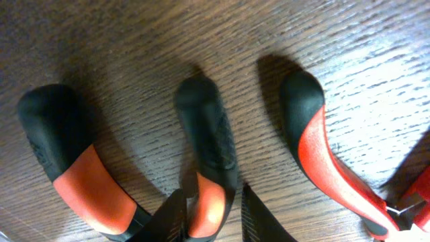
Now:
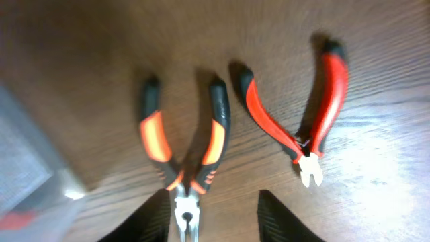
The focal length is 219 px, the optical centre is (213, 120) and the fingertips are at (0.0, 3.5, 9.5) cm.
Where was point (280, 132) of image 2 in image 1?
[359, 197]
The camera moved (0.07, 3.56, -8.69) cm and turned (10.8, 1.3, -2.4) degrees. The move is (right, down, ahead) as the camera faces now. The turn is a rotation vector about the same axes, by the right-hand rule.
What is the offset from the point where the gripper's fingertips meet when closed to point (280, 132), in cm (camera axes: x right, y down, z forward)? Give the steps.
Same point in image 1: (359, 197)
Lens distortion: small
Without the rotation = (359, 197) rotated by (-10.8, -1.3, 2.4) degrees = (361, 252)
Shift in y = 252 − 132 = 120 px
Pixels from centre = 252 − 120 = 132 px
Depth = (focal length × move down − pixels from centre × move ahead) / shift = (219 × 3.56 − 132 × (-8.69)) / 120 = (779.64 − (-1147.08)) / 120 = 1926.72 / 120 = 16.1 cm
Right of the camera = (x − centre x) × depth / focal length = (280 − 213) × 16.1 / 219 = 4.9 cm
Down from the camera = (y − centre y) × depth / focal length = (132 − 120) × 16.1 / 219 = 0.9 cm
From the fingertips = (right, down, depth) − fingertips = (4.9, 0.9, 16.1) − (0.0, 3.5, 9.5) = (4.9, -2.6, 6.6) cm
Would closing now pinch that exact spot? no
